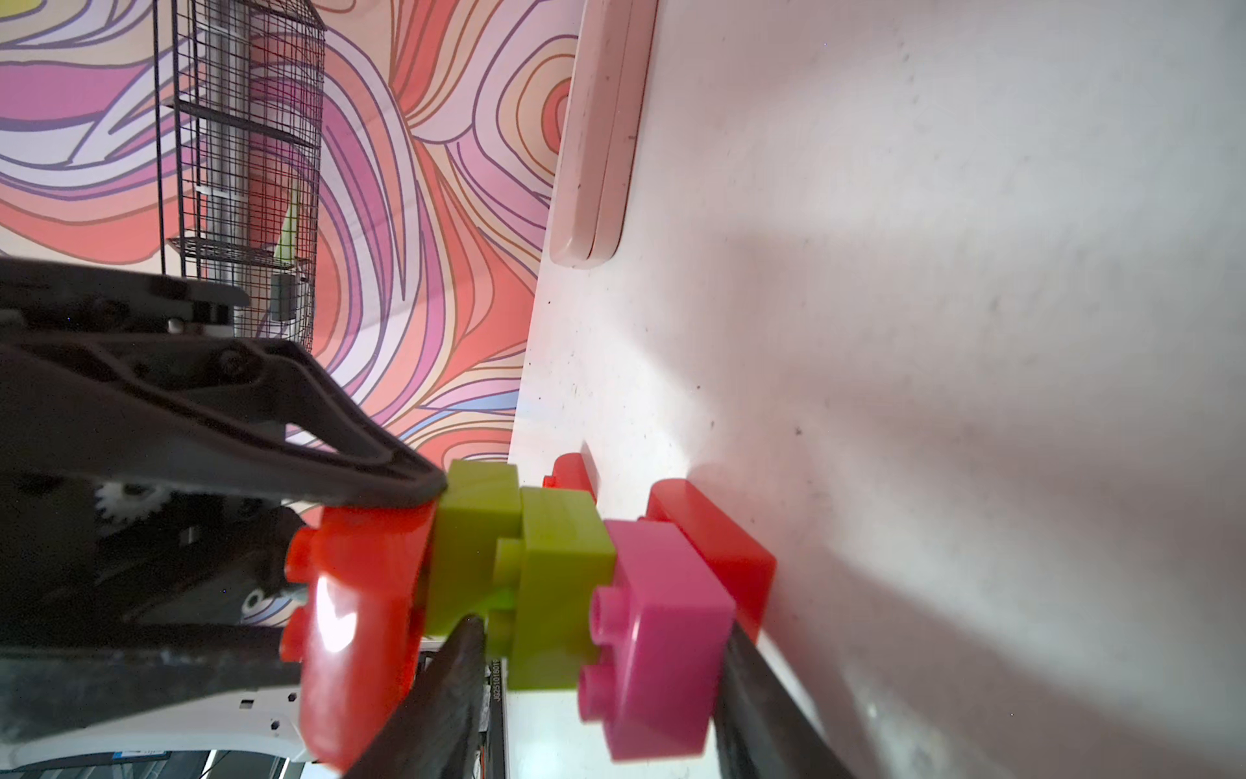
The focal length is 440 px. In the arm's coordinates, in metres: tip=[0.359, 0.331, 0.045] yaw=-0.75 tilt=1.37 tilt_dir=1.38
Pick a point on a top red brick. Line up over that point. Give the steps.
Top red brick: at (365, 628)
Where the gripper would land: (605, 637)
Gap right in the picture: about 0.007 m, after correcting for the viewing angle (in raw pixels, the point is left of the landing spot)
Gap up in the picture: about 0.000 m
Picture right, in the arm's axes = (cos(yaw), sin(yaw)) = (cos(-0.75), sin(-0.75)) = (0.732, -0.682)
Picture up, in the arm's axes = (-sin(yaw), cos(yaw)) = (0.682, 0.732)
Move = gap right * picture right + gap up * picture up = 0.007 * (0.732, -0.682) + 0.000 * (0.682, 0.732) = (0.005, -0.005) m
New position = tip + move = (0.359, 0.331) + (0.005, -0.005) = (0.364, 0.326) m
Distance to move = sqrt(0.005^2 + (-0.005)^2) = 0.007 m
Lined up before moving (within 0.02 m)? 0.007 < 0.02, so yes
